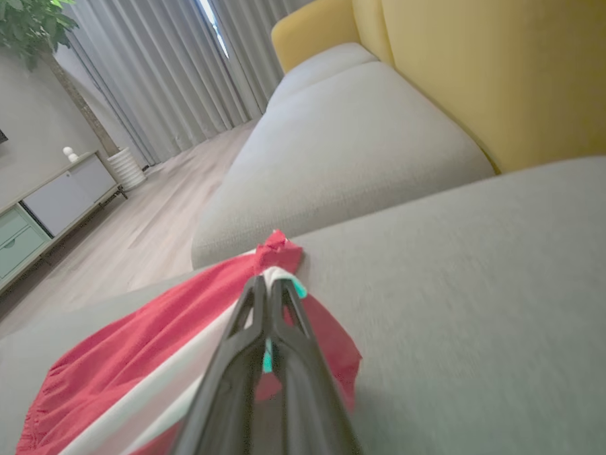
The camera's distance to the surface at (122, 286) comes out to 1437 millimetres.
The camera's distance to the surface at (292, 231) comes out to 592 millimetres.
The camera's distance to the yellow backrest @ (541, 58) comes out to 428 millimetres.
